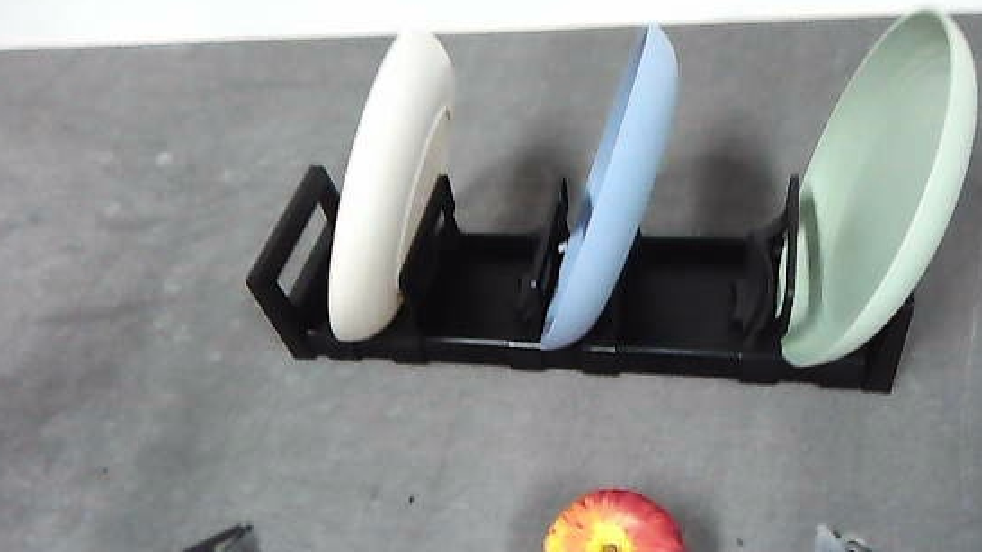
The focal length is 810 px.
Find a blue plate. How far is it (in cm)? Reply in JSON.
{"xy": [612, 178], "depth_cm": 39.6}
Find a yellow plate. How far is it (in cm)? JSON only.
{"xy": [392, 178], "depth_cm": 43.6}
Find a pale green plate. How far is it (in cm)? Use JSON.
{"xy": [874, 186], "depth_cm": 47.9}
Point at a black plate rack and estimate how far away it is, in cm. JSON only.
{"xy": [508, 322], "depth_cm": 56.3}
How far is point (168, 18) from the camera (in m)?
0.859
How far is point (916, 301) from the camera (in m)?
0.530
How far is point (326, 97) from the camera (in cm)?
76.9
